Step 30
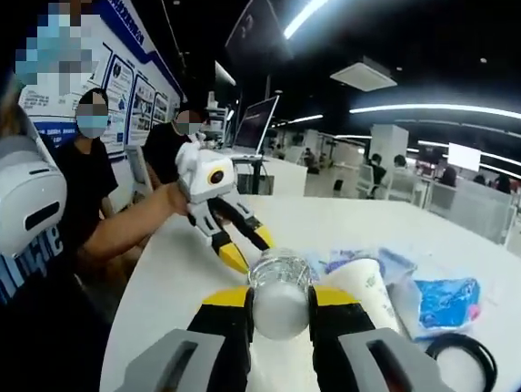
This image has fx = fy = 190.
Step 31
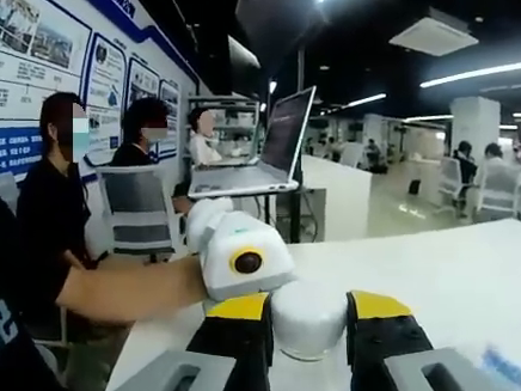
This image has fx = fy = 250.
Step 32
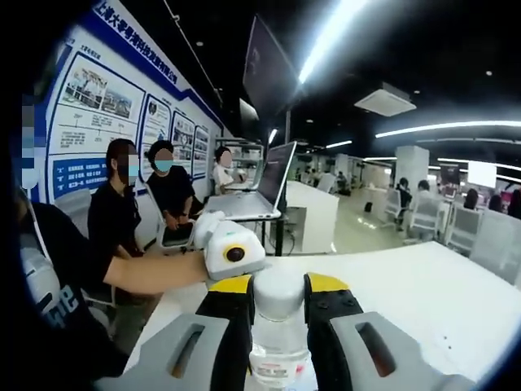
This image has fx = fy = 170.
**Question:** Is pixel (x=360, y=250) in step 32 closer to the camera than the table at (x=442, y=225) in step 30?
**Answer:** no

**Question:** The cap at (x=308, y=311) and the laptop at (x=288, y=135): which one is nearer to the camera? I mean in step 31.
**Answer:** cap

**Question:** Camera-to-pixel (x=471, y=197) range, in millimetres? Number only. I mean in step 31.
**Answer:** 2263

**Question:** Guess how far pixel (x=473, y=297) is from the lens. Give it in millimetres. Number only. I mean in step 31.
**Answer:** 302

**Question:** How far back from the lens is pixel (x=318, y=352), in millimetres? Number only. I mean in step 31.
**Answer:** 95

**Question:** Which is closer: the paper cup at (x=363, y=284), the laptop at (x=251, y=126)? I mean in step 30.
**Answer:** paper cup

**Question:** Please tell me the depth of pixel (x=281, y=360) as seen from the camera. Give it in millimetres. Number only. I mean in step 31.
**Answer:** 266

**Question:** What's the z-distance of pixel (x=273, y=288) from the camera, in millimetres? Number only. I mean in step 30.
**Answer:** 100

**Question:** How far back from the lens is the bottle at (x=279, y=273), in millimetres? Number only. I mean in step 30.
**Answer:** 118

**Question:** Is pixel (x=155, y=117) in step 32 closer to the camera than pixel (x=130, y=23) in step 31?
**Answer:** yes

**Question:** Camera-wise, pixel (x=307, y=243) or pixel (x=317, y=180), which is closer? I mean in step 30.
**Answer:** pixel (x=307, y=243)

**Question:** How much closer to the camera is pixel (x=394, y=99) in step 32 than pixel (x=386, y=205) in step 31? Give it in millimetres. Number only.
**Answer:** 1684

